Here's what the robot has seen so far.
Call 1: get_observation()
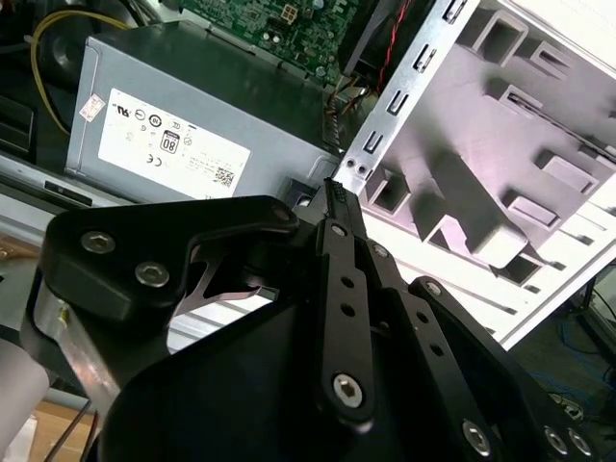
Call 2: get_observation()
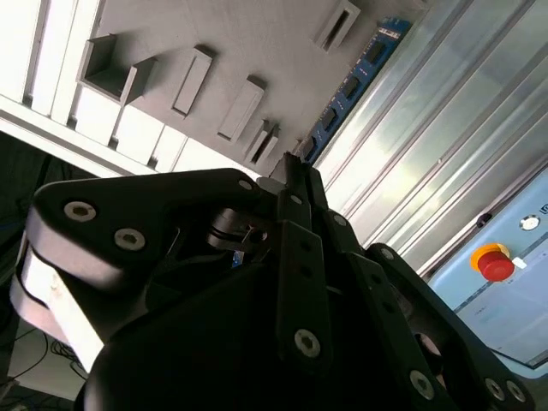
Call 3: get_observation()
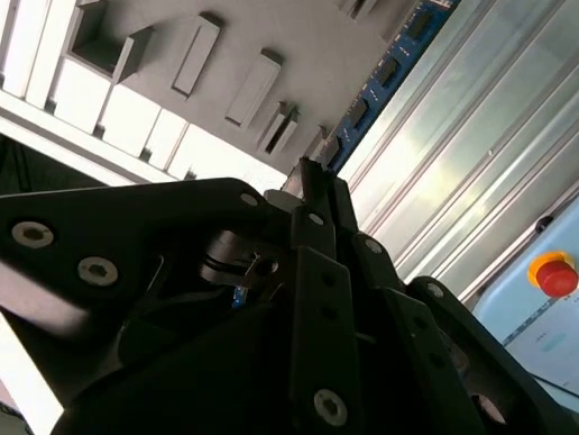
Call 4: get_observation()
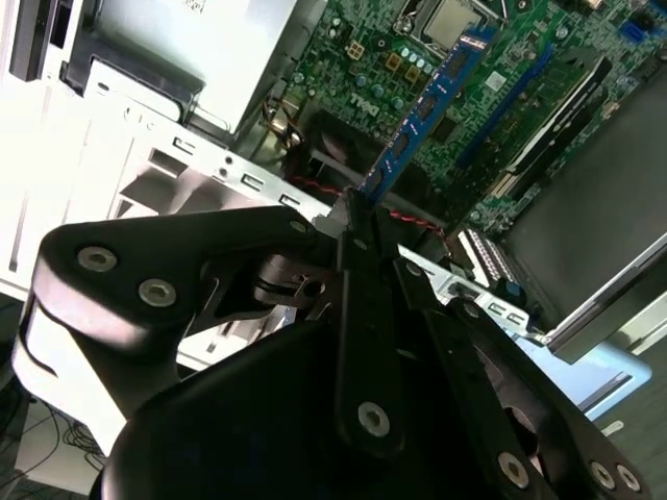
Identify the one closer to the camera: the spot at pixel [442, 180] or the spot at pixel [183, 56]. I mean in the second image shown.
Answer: That would be the spot at pixel [183, 56].
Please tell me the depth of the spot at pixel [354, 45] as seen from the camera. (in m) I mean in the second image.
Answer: Somewhere near 0.264 m.
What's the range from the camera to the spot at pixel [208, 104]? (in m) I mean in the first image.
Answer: It's about 0.198 m away.
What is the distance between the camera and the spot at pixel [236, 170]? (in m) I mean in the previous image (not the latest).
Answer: It's 0.366 m away.
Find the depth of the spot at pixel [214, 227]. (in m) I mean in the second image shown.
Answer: That's 0.111 m.
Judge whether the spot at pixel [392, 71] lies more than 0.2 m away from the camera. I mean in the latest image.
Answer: yes
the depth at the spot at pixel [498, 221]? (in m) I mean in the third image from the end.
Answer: I'd estimate 0.317 m.
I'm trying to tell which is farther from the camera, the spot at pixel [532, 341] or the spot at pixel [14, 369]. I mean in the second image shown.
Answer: It would be the spot at pixel [14, 369].
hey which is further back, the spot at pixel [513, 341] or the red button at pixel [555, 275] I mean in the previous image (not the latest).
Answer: Farther: the spot at pixel [513, 341]
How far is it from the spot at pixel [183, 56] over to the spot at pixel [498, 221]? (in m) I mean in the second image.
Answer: Roughly 0.319 m in a straight line.
